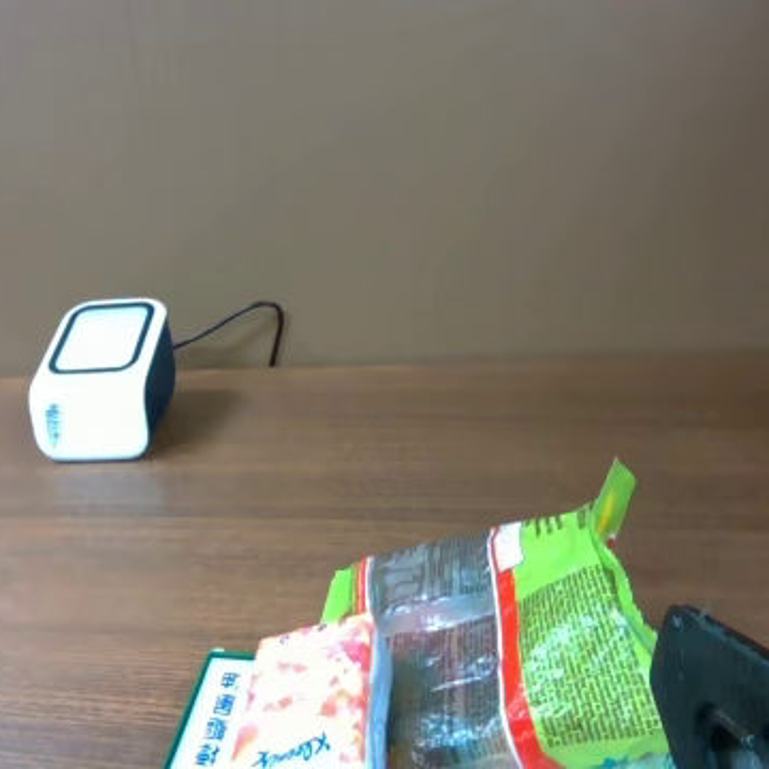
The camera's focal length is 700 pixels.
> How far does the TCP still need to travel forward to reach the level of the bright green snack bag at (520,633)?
Approximately 4.9 in
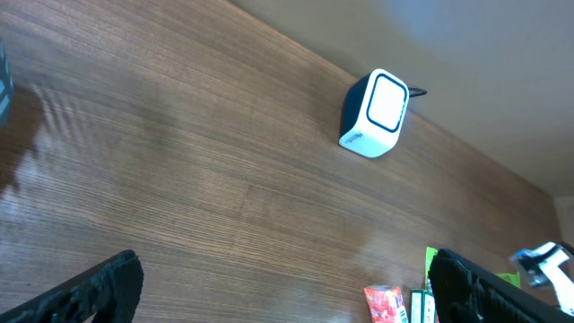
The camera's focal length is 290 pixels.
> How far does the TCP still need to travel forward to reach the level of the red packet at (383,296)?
Approximately 8.3 in
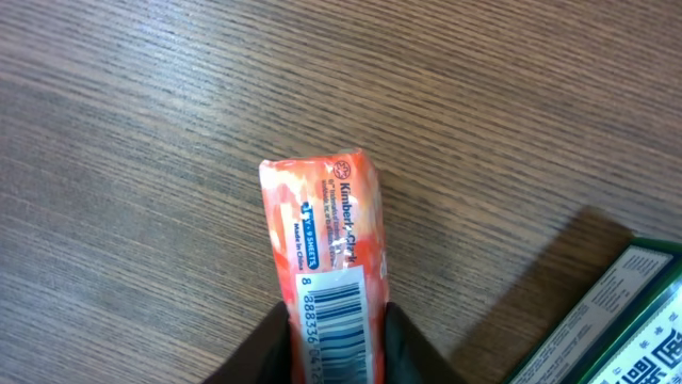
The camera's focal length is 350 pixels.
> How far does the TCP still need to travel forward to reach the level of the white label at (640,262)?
Approximately 0.8 in
